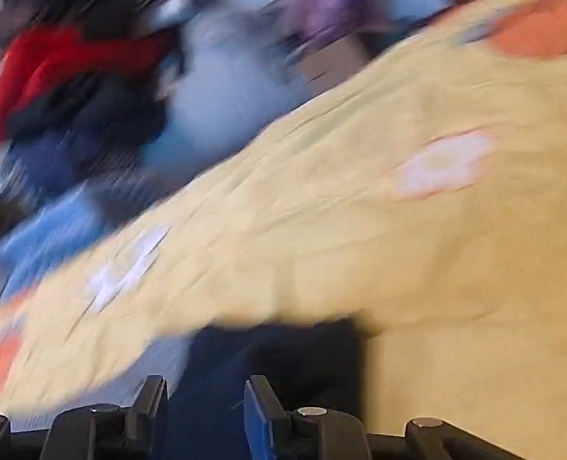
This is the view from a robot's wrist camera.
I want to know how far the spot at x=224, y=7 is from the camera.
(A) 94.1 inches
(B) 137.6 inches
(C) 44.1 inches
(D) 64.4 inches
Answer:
(D) 64.4 inches
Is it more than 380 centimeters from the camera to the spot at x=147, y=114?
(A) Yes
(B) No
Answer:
(B) No
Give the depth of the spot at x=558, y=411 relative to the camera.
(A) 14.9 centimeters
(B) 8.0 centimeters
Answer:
(A) 14.9 centimeters
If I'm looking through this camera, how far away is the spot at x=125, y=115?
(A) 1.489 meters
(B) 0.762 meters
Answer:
(A) 1.489 meters
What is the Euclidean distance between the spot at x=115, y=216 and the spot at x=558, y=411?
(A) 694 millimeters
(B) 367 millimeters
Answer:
(A) 694 millimeters
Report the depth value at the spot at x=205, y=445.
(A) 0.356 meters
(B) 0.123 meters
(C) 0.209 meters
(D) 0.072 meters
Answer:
(C) 0.209 meters
